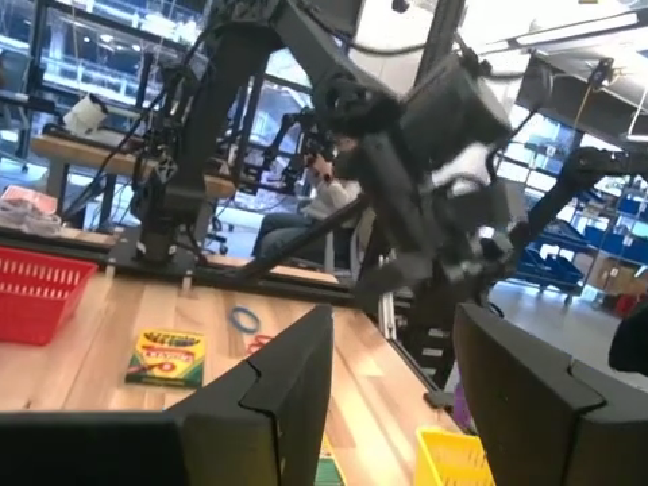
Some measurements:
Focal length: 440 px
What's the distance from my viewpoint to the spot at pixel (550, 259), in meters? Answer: 4.515 m
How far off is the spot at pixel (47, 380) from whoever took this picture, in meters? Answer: 0.404 m
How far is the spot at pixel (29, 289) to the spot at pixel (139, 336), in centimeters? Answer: 14.7 cm
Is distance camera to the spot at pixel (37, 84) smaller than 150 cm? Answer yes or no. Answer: no
